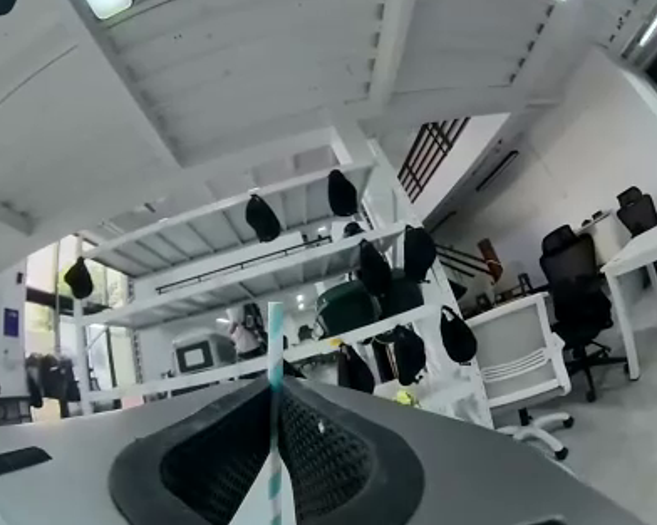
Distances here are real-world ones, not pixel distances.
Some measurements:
Q: Checking: how far is the point at <344, 384> from the point at <151, 166>? Tell me briefly.
A: Roughly 2.34 meters.
Q: Checking: how far is the point at <374, 351> from the point at <151, 317>? Tell me briefly.
A: Roughly 1.83 meters.
Q: Checking: how far is the point at <196, 161> from the point at <258, 155>? Tell me briefly.
A: Roughly 0.56 meters.
Q: Quick one: depth of the point at <155, 299>? Tell me briefly.
A: Approximately 1.07 meters.
Q: Which one is farther, camera-wise: the point at <344, 384> or the point at <151, 166>? Tell me briefly.
A: The point at <151, 166>, I'd say.
Q: Does the point at <196, 161> appear closer to the camera than the point at <374, 351> in this picture? (yes/no)
A: yes
Q: Check: the point at <151, 317> nearer than 0.8 meters to camera? (yes/no)
A: no
